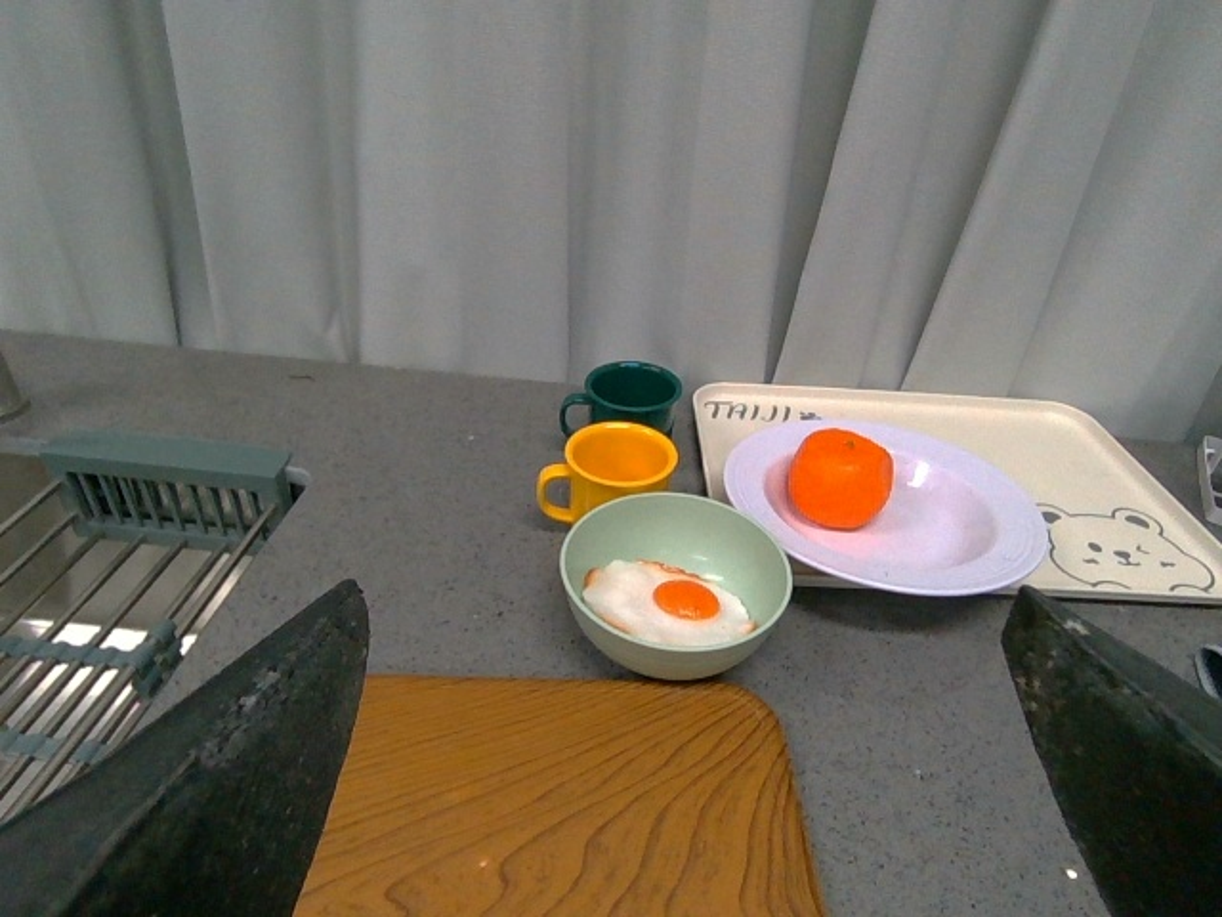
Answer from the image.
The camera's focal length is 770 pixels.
Width-wise, the orange seen at (842, 472) comes in at 3 inches.
The depth of the plate is 23 inches.
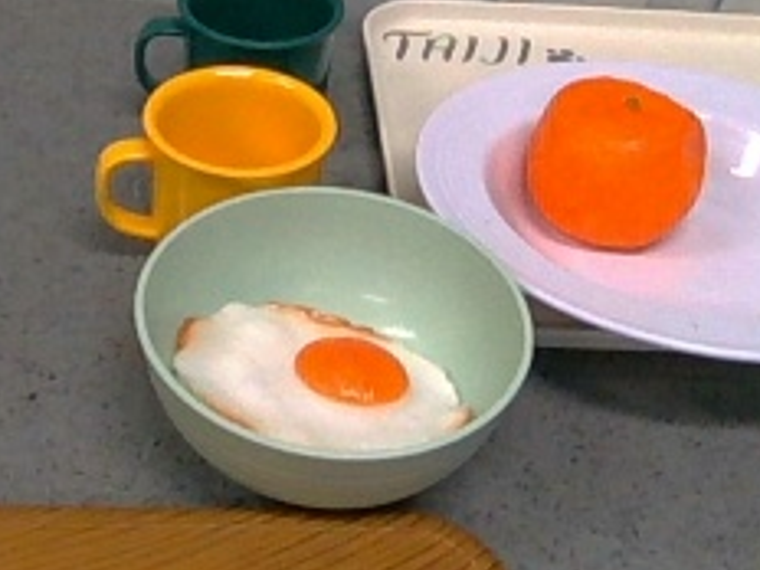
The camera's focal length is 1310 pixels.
The depth of the orange is 21 inches.
